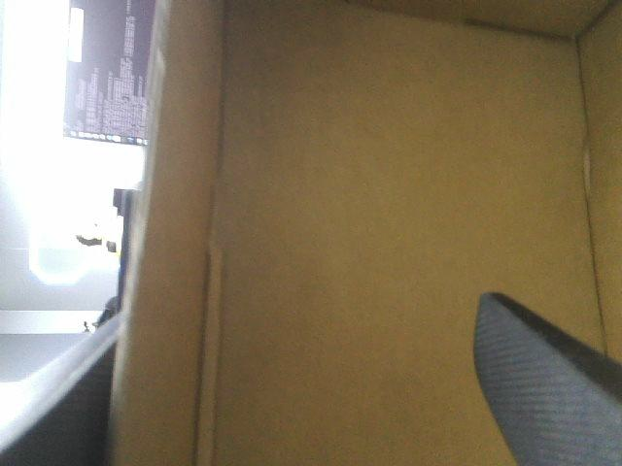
| depth reading for pixel column 84, row 285 (meters) | 5.53 |
| range to pixel column 16, row 302 (meters) | 5.37 |
| measured depth of pixel column 88, row 72 (meters) | 5.47 |
| measured distance pixel column 88, row 72 to pixel column 103, row 27 (meters) | 0.52 |
| relative depth pixel column 73, row 286 wrt pixel column 51, row 399 (meters) | 5.42 |
